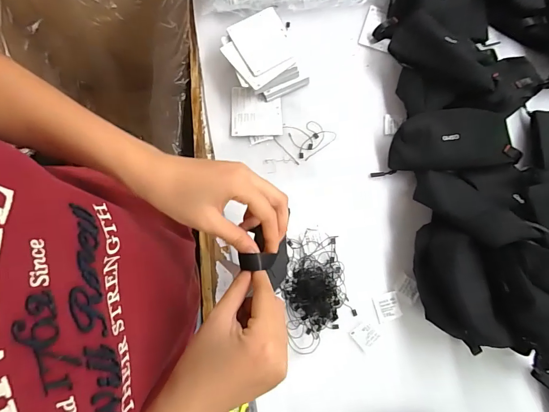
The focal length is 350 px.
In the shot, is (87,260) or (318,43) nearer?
(87,260)

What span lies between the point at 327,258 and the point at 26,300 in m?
0.458

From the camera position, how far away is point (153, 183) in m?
0.276

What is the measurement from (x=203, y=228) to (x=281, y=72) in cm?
39.6

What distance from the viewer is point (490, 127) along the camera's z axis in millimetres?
572

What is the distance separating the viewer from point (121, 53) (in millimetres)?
1003

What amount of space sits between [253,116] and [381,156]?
0.244m

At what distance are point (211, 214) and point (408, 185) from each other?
0.446 metres

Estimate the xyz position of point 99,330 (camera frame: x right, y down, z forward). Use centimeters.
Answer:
(-11.5, 8.1, 22.6)

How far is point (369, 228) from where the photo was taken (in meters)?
0.604

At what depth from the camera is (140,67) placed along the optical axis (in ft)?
3.387

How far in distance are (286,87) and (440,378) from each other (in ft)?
1.826

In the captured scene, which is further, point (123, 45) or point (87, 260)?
point (123, 45)

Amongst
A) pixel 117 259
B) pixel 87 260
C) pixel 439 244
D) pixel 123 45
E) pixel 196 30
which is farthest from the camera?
pixel 123 45

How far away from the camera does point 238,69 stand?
58.4 centimetres

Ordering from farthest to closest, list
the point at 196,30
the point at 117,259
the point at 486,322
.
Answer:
the point at 196,30 → the point at 486,322 → the point at 117,259

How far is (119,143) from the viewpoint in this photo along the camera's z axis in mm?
284

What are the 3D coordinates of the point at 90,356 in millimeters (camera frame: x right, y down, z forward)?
(-113, 92, 211)

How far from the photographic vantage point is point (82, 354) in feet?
0.671

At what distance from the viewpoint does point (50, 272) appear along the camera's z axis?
0.637 feet

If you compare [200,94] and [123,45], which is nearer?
[200,94]

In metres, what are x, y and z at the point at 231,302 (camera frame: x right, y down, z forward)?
(-0.035, 0.078, 0.278)

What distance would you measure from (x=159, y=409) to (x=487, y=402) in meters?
0.538
